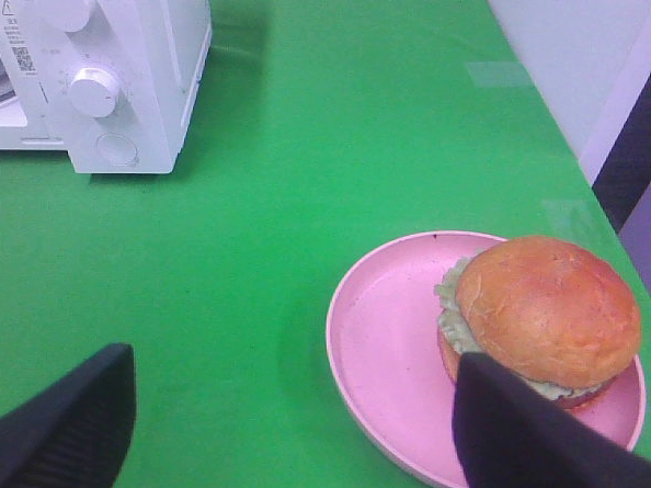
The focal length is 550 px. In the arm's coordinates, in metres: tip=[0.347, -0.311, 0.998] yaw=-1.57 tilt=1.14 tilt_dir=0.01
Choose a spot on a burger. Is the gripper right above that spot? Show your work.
Burger: at (541, 311)
Spot straight below the gripper: below the image
Gap right in the image ≈ 0.142 m
Gap up in the image ≈ 0.132 m
Image right, in the arm's axes = (cos(yaw), sin(yaw)) = (cos(-1.57), sin(-1.57)) = (0.001, -1.000)
Image up, in the arm's axes = (-sin(yaw), cos(yaw)) = (1.000, 0.001)
Move = gap right * image right + gap up * image up = 0.142 * (0.001, -1.000) + 0.132 * (1.000, 0.001) = (0.132, -0.142) m
New position = tip + move = (0.347, -0.311) + (0.132, -0.142) = (0.479, -0.453) m
Distance to move = sqrt(0.132^2 + (-0.142)^2) = 0.194 m
Lined up (within 0.02 m)? 0.194 >= 0.02, so no
